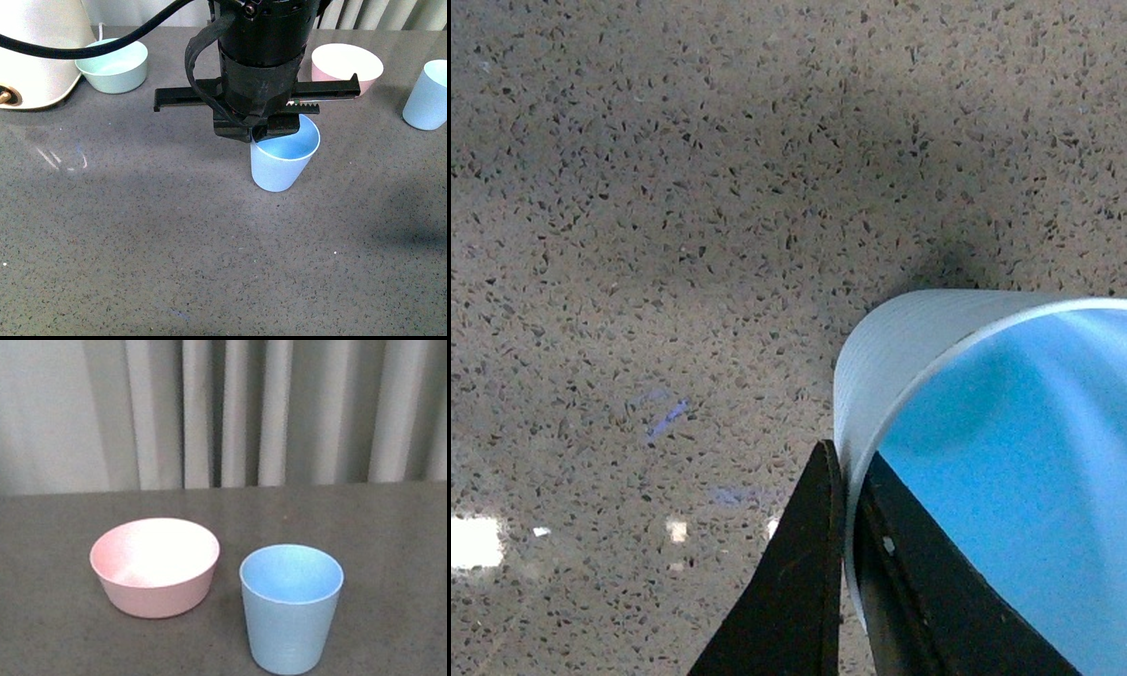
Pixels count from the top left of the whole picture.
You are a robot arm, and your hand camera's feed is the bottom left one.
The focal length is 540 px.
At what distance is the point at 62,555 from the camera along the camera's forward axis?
0.588m

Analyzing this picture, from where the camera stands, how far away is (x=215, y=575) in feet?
1.801

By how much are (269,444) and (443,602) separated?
307 millimetres

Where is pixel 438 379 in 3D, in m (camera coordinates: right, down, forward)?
(0.270, -0.160, 0.699)

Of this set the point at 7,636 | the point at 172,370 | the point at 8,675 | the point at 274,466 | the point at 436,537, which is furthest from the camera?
the point at 274,466

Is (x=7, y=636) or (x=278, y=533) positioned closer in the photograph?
(x=7, y=636)

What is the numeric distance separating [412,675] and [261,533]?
258mm

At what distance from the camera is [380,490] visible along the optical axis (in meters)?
0.736

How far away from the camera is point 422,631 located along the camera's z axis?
0.467m

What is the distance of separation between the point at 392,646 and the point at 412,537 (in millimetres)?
202

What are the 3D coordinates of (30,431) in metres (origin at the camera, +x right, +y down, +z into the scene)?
(-0.249, -0.098, 0.707)

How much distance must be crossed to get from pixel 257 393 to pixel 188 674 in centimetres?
39.5

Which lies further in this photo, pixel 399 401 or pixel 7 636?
pixel 399 401

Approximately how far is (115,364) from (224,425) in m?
0.152

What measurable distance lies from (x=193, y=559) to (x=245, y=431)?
0.231m

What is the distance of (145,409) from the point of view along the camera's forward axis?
680 millimetres

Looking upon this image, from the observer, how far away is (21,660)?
0.435 metres

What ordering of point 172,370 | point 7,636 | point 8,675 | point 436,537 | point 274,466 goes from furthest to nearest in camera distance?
point 274,466
point 172,370
point 436,537
point 7,636
point 8,675

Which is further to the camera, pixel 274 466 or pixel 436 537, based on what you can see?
pixel 274 466

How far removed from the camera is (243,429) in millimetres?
707

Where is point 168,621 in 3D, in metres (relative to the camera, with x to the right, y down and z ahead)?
(-0.050, 0.104, 0.482)

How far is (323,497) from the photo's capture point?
71.6 centimetres

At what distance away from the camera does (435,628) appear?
471mm
